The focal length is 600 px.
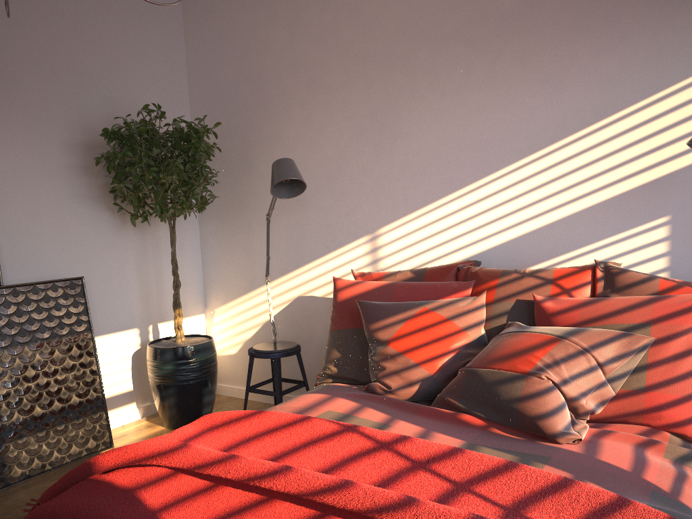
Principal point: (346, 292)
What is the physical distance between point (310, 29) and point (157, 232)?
5.51 feet

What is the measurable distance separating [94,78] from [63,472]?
2332mm

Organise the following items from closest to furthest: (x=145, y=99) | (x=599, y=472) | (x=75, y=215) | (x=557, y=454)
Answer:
(x=599, y=472) → (x=557, y=454) → (x=75, y=215) → (x=145, y=99)

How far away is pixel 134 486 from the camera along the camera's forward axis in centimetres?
175

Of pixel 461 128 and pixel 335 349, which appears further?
pixel 461 128

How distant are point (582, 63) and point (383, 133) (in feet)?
3.66

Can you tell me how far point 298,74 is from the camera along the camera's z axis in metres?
3.76

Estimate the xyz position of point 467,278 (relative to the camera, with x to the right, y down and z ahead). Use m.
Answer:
(0.62, -0.07, 3.04)

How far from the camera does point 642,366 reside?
2.16 m

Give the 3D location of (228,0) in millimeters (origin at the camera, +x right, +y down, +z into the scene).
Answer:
(-782, -1949, 3993)

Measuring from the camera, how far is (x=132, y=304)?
397cm

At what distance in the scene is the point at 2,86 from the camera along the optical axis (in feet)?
10.6

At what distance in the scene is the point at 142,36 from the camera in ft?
13.0

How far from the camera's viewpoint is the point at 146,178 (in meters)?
3.35

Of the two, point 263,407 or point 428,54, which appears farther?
point 263,407

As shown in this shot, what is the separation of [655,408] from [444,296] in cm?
109

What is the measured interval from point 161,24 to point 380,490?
12.4 feet

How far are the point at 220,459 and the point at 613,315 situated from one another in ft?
5.28

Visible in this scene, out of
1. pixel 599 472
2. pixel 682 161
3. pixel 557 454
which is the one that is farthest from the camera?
pixel 682 161

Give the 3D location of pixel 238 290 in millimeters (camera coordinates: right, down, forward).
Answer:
(-773, -16, 4290)

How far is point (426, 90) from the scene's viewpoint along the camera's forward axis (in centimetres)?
330

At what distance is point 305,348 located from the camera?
402cm

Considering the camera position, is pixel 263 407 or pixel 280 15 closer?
pixel 280 15
